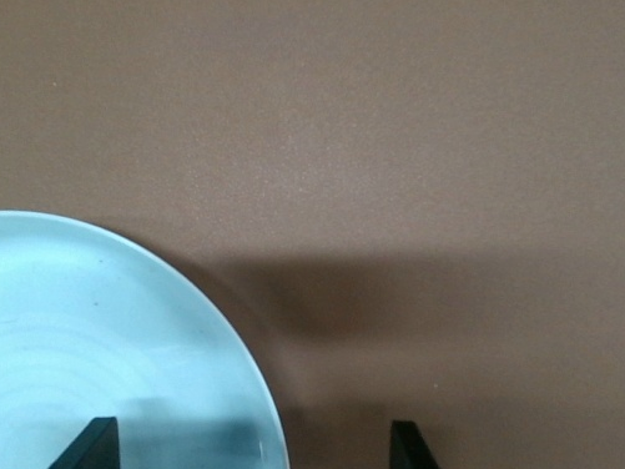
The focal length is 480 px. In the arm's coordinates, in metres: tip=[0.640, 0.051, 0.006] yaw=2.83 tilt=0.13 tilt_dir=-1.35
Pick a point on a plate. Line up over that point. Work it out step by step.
Plate: pixel (36, 324)
Where the gripper would land: (259, 433)
Error right in the image ≈ -0.079 m
Error up in the image ≈ 0.037 m
Image right, in the arm's axes = (cos(yaw), sin(yaw)) = (cos(2.83), sin(2.83)) = (-0.952, 0.307)
Image up, in the arm's axes = (-sin(yaw), cos(yaw)) = (-0.307, -0.952)
Move = error right × image right + error up × image up = -0.079 × (-0.952, 0.307) + 0.037 × (-0.307, -0.952) = (0.064, -0.059) m
New position = tip + move = (0.640, 0.051) + (0.064, -0.059) = (0.704, -0.008) m
Distance to move = √(0.064² + (-0.059)²) = 0.087 m
Lined up to begin with (within 0.02 m)? 0.087 ≥ 0.02, so no
